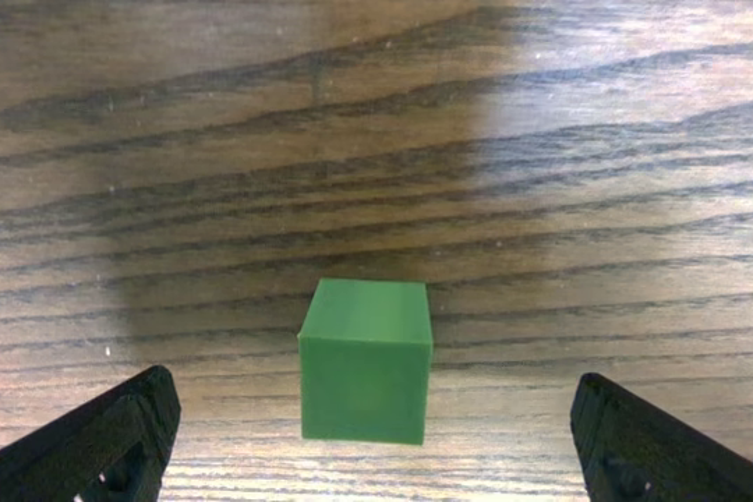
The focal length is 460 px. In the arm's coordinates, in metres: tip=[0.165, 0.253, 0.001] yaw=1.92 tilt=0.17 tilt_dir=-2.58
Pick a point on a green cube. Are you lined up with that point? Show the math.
Green cube: pixel (364, 361)
Spot straight below the gripper: (374, 395)
Offset right in the picture ≈ -0.002 m
Offset up in the picture ≈ 0.013 m
Picture right, in the arm's axes = (cos(yaw), sin(yaw)) = (cos(1.92), sin(1.92)) = (-0.342, 0.940)
Picture up, in the arm's axes = (-sin(yaw), cos(yaw)) = (-0.940, -0.342)
Move = offset right · picture right + offset up · picture up = -0.002 · (-0.342, 0.940) + 0.013 · (-0.940, -0.342) = (-0.012, -0.006) m
Goal = tip + move = (0.165, 0.253) + (-0.012, -0.006) = (0.153, 0.247) m
Distance to move = √((-0.012)² + (-0.006)²) = 0.013 m
Lined up (within 0.02 m)? 0.013 < 0.02, so yes
